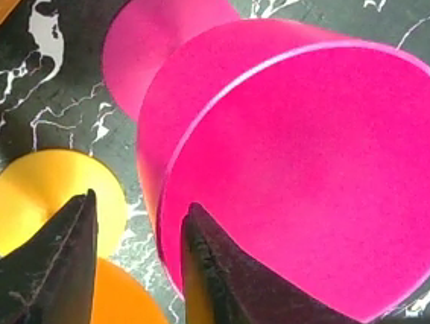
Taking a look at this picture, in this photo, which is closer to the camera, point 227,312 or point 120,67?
point 227,312

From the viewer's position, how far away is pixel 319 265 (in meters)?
0.18

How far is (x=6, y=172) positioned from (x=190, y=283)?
0.661 ft

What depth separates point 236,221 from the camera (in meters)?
0.20

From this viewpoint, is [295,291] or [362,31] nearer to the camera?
[295,291]

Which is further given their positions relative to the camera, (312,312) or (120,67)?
(120,67)

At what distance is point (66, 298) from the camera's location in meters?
0.10

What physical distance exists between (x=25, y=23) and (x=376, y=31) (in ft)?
0.59

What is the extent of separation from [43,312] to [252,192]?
133mm

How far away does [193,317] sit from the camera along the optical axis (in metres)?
0.11

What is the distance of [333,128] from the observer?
191 mm

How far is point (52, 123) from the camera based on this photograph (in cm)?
29.2

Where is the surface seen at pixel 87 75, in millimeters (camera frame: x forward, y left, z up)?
(288, 63, 43)

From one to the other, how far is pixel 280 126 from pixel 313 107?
1.6 centimetres

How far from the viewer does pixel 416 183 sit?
170 mm

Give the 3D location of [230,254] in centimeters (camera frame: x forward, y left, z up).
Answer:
(10.7, -0.2, -1.6)

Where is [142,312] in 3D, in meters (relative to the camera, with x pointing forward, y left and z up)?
(0.190, 0.023, -0.048)

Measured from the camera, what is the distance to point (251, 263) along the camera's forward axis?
0.10m

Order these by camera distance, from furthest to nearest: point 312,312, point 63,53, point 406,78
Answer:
point 63,53 > point 406,78 > point 312,312

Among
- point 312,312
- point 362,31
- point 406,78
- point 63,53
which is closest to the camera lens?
point 312,312

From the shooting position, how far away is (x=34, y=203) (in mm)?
301

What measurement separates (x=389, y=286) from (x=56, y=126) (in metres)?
0.18
